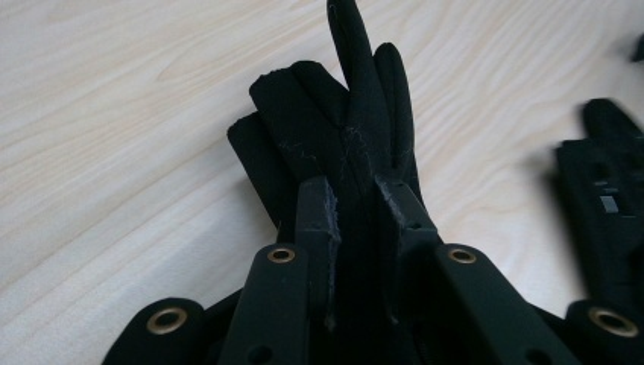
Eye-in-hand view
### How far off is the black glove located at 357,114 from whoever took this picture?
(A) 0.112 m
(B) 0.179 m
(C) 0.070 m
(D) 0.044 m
A

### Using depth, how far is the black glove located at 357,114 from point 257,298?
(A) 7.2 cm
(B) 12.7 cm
A

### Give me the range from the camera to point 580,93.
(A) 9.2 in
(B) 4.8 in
A

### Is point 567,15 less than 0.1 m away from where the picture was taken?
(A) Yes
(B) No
B

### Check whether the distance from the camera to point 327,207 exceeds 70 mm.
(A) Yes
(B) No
A

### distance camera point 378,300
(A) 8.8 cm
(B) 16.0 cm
A

